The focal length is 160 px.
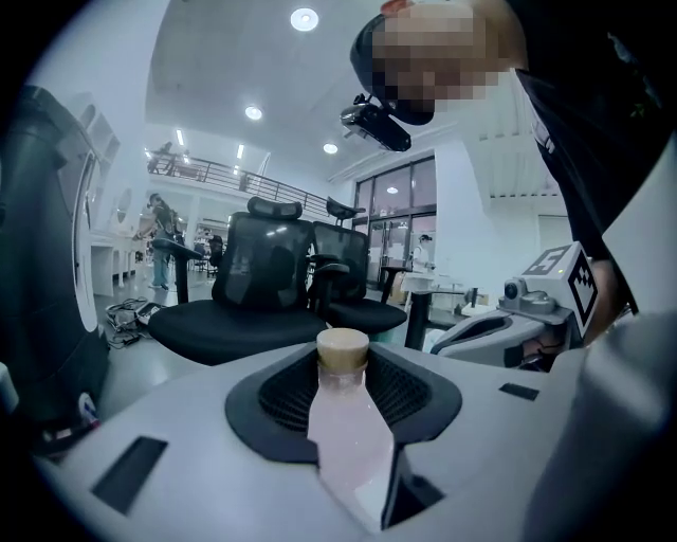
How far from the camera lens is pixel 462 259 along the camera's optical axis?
3.305 meters

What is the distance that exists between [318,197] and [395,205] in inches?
130.56

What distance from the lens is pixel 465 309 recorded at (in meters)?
1.088

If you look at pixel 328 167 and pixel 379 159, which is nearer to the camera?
pixel 379 159

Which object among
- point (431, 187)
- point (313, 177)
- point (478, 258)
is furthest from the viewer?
point (313, 177)

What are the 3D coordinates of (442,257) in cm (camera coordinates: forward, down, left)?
(367.9, -27.0, -266.1)

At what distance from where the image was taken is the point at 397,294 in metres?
4.026

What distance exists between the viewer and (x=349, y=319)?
76.7cm

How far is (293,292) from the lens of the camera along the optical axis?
2.802 ft

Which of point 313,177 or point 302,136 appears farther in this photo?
point 313,177

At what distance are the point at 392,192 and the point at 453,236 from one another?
2837 mm

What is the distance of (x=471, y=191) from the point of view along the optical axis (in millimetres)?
3055

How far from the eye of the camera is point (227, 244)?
79.5 cm

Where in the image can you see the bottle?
(347, 435)

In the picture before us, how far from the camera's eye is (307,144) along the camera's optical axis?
5.206 m

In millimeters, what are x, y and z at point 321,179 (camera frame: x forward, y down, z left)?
(6769, -4099, 833)

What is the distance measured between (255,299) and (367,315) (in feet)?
2.032

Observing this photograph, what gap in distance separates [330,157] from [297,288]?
6995 mm
